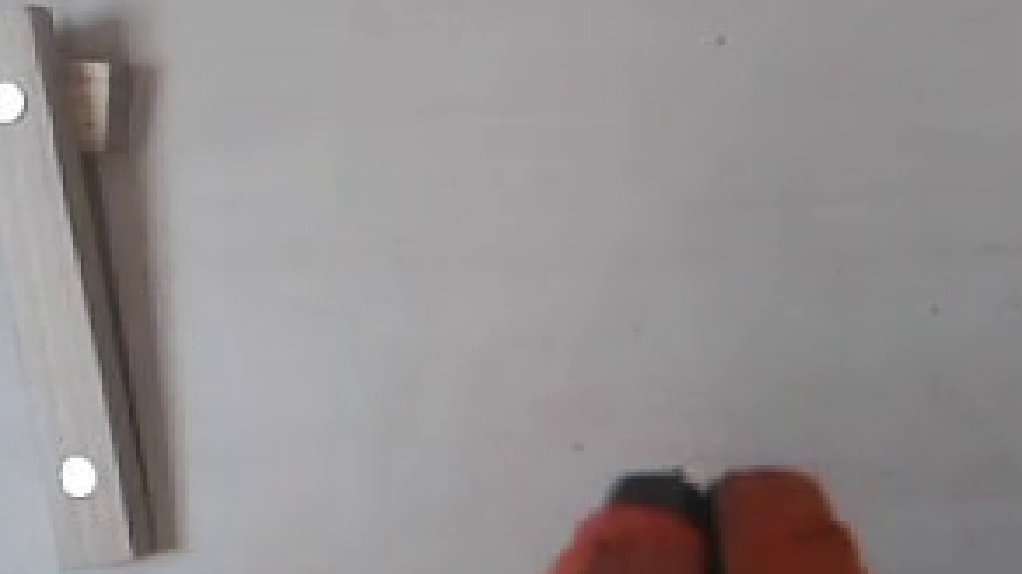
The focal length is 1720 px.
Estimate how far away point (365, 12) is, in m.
0.33
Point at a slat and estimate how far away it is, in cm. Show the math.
Position in the image: (47, 222)
Edges: (3, 12), (110, 562)
Apparent size = sqrt((110 - 3)^2 + (562 - 12)^2) = 560 px
True size ≈ 10.9 cm
Distance = focal length * true size / apparent size = 1720 * 10.9 / 560 = 33.5 cm
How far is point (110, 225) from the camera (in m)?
0.35
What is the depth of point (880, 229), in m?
0.30
